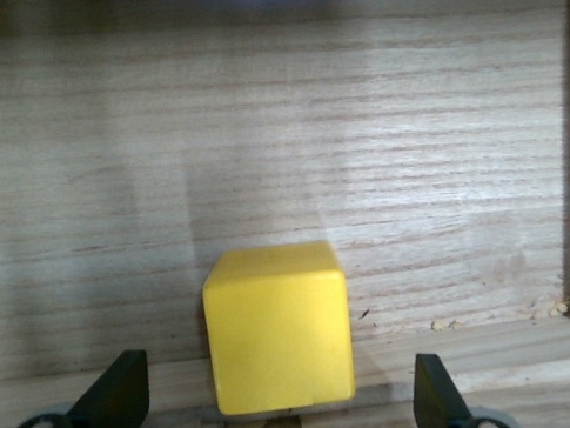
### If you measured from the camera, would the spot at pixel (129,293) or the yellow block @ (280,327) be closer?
yellow block @ (280,327)

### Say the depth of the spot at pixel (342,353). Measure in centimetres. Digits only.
15

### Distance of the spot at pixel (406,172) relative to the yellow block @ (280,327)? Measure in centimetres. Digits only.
9

